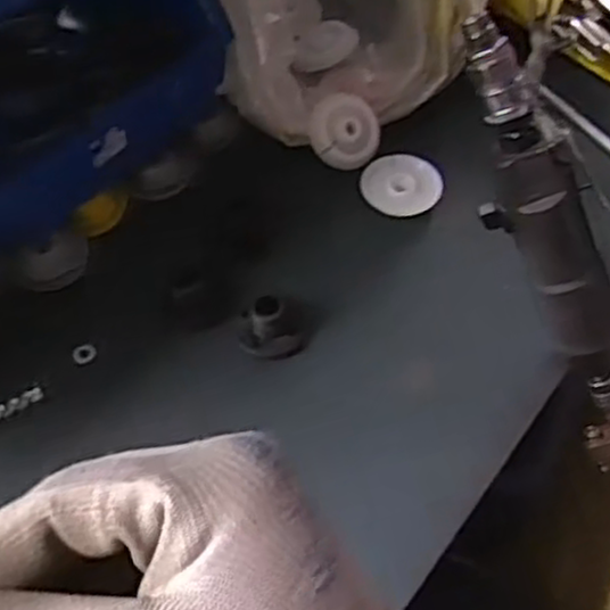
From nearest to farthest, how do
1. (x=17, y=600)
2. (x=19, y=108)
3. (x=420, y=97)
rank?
(x=17, y=600)
(x=19, y=108)
(x=420, y=97)

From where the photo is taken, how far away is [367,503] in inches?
18.32

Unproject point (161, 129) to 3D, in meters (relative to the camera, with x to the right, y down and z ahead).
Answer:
(-0.089, -0.110, 0.549)

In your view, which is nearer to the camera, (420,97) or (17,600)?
(17,600)

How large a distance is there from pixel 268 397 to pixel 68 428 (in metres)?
0.11

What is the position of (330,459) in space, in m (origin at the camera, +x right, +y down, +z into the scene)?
(0.014, 0.085, 0.475)

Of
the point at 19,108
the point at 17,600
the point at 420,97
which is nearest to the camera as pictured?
the point at 17,600

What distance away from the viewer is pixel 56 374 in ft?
1.63

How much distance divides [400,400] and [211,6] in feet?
0.86

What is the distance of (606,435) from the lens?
0.52 m

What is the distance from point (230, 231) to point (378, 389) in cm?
13.8

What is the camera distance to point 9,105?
52.4 centimetres

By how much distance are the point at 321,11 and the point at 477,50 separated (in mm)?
283

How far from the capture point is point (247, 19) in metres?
0.53

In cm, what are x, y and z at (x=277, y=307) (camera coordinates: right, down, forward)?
(-1.5, 0.2, 48.7)

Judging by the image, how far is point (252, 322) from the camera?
49.6cm

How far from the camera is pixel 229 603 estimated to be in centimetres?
18.9

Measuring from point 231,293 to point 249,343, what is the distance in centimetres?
3.4

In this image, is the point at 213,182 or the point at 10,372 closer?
the point at 10,372

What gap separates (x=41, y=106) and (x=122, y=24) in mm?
69

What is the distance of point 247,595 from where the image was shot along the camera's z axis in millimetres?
189

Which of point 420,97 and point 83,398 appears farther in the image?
point 420,97

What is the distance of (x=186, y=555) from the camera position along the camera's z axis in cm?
19.4
